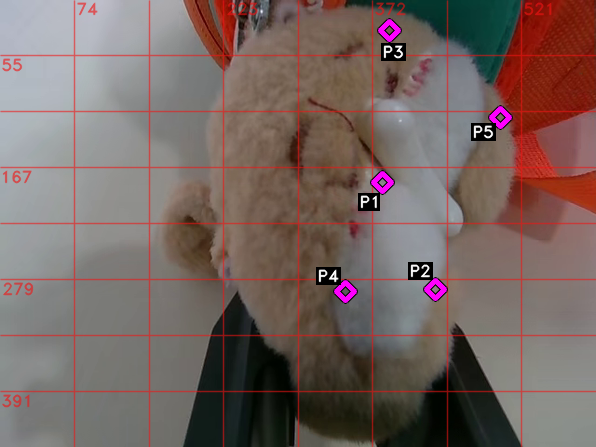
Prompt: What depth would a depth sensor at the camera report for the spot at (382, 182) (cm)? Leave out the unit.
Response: 6.2

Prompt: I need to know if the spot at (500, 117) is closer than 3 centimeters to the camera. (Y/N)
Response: N

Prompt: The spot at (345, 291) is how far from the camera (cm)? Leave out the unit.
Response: 5.6

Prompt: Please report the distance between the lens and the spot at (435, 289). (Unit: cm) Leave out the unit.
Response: 5.9

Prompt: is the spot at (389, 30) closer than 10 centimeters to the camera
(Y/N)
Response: Y

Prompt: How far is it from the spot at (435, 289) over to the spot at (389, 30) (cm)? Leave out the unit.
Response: 4.9

